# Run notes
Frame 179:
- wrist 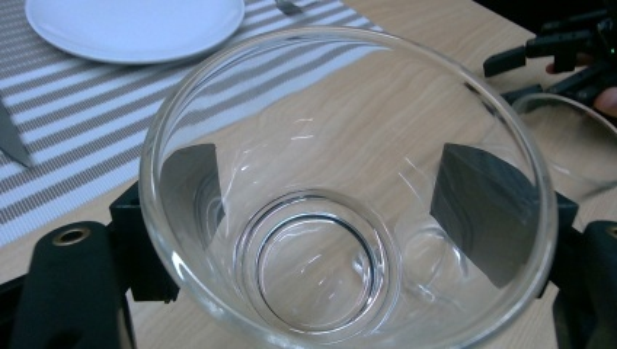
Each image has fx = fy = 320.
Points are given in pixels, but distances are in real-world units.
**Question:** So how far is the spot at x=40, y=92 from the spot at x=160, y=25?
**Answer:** 12.9cm.

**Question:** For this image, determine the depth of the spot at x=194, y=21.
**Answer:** 33.6cm.

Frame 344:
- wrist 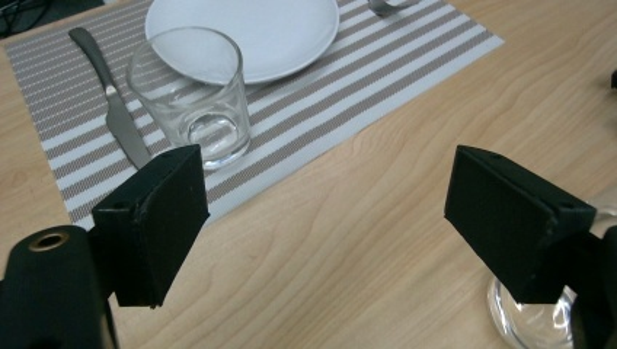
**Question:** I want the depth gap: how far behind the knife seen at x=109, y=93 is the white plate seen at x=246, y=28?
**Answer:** 5.1cm.

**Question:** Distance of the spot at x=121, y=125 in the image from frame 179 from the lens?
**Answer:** 24.9cm.

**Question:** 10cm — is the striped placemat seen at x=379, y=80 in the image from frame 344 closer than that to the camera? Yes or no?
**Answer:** No.

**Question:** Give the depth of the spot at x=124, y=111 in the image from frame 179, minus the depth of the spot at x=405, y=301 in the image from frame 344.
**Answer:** 4.2cm.

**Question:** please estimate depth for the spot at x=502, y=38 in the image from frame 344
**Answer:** 36.0cm.

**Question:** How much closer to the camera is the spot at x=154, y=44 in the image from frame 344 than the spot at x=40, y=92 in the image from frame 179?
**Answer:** 3.9cm.

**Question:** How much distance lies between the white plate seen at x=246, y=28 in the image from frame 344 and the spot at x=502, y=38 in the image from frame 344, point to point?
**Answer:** 29.3cm.

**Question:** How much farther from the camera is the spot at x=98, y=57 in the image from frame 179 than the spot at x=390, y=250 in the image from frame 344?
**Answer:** 3.8cm.

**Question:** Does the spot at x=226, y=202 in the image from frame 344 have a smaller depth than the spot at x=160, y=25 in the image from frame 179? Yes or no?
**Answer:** Yes.

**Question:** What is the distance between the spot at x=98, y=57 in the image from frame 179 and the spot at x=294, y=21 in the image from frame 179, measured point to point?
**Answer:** 21.4cm.

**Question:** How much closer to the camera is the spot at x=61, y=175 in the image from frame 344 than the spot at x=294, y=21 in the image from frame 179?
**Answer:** 12.2cm.

